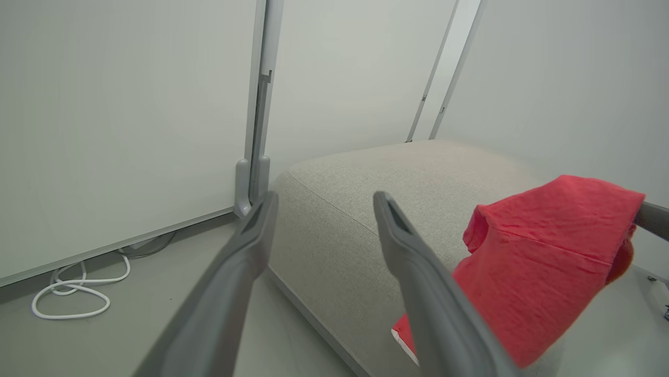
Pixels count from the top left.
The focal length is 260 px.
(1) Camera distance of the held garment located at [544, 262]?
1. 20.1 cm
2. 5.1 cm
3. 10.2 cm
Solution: 1. 20.1 cm
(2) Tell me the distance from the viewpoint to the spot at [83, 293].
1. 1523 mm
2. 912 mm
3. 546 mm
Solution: 3. 546 mm
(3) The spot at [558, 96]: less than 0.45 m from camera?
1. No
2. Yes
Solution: 1. No
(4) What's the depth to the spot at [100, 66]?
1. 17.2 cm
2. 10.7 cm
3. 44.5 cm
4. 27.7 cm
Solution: 3. 44.5 cm
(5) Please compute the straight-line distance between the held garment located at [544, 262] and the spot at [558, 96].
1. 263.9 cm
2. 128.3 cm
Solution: 2. 128.3 cm
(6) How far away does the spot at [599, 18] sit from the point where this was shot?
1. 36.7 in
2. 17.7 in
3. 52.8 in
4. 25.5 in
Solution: 1. 36.7 in
